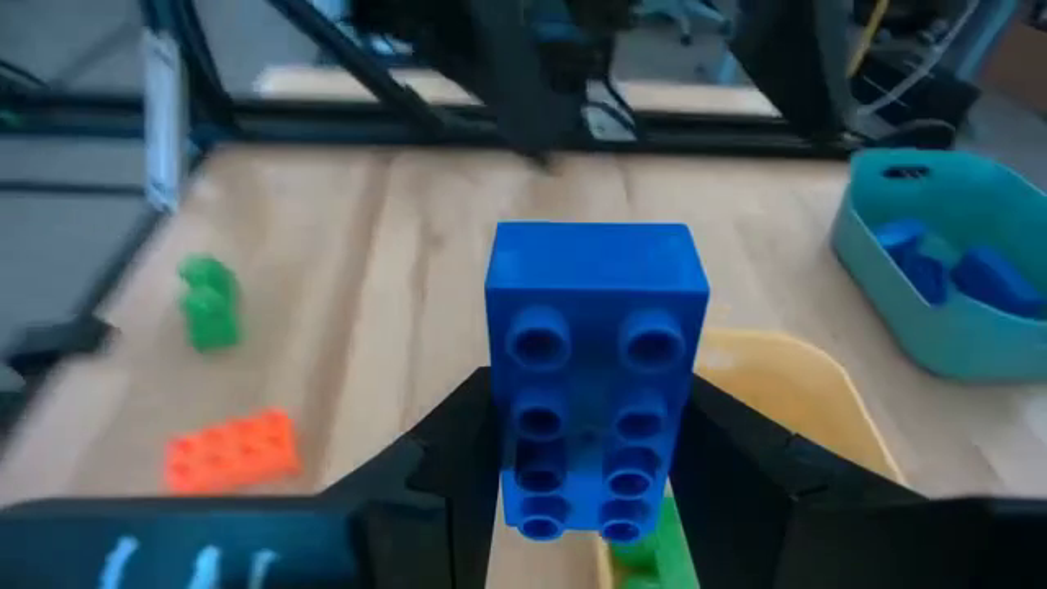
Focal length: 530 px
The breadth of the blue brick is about thirty-two millimetres.
